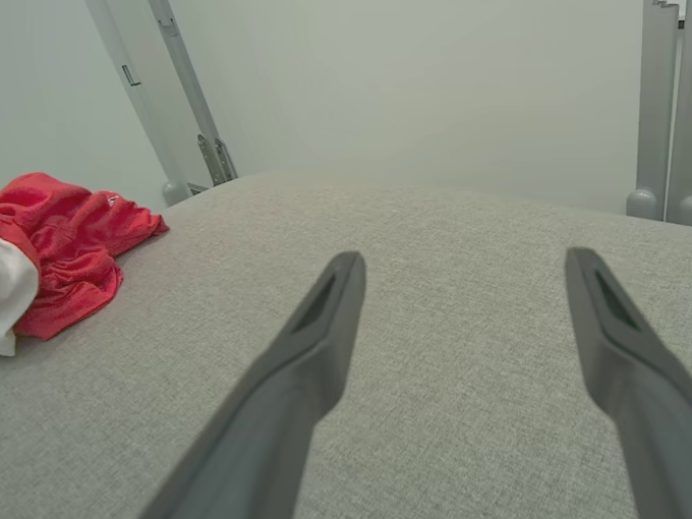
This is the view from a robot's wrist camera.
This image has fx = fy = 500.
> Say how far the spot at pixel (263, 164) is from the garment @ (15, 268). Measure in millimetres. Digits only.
893
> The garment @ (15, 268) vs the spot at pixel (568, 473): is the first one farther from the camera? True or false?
True.
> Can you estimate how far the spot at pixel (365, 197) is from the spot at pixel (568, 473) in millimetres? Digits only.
320
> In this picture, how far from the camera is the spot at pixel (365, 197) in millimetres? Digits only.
471
